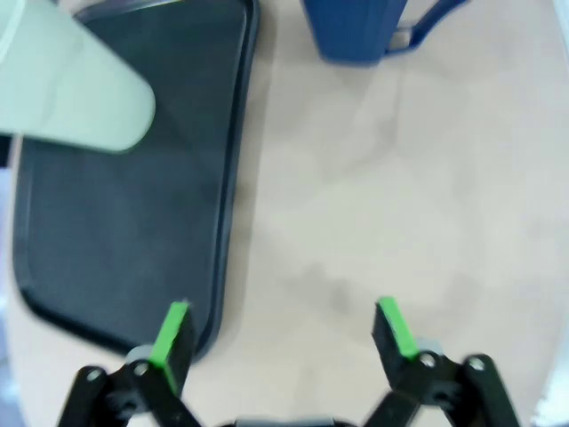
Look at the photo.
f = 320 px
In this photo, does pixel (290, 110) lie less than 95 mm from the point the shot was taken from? nope
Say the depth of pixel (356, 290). around 224 mm
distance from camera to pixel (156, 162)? around 247 mm
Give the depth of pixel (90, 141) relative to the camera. around 207 mm
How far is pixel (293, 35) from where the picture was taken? around 233 mm
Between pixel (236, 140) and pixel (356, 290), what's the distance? around 138 mm
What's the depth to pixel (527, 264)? around 201 mm
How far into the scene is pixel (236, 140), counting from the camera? around 224 mm
